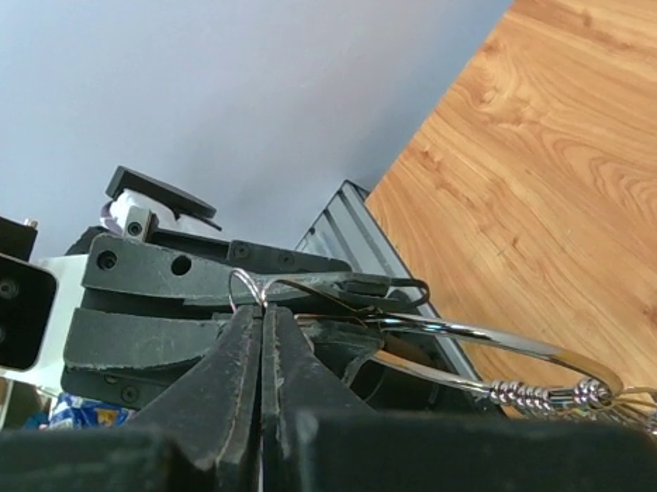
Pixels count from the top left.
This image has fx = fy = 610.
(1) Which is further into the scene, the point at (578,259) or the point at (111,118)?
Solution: the point at (111,118)
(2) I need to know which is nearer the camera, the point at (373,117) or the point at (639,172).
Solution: the point at (639,172)
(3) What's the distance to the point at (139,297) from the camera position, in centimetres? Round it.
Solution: 21 centimeters
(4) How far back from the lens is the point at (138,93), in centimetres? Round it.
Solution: 62 centimeters
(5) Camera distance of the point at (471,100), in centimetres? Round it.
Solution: 61 centimeters
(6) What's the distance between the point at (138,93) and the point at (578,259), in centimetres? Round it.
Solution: 45 centimeters
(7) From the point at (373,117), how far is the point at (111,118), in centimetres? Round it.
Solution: 29 centimeters
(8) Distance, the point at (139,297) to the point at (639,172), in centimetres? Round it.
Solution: 36 centimeters
